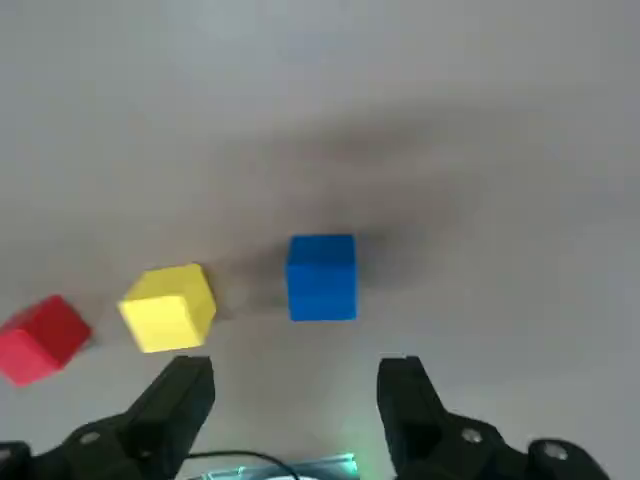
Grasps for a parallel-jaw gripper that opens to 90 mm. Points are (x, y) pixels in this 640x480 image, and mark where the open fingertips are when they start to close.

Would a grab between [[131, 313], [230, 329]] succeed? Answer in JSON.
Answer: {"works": true}

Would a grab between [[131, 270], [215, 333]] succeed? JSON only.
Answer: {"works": true}

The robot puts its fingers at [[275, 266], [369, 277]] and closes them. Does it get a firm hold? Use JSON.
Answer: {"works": true}

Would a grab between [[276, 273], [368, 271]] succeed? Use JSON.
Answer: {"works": true}

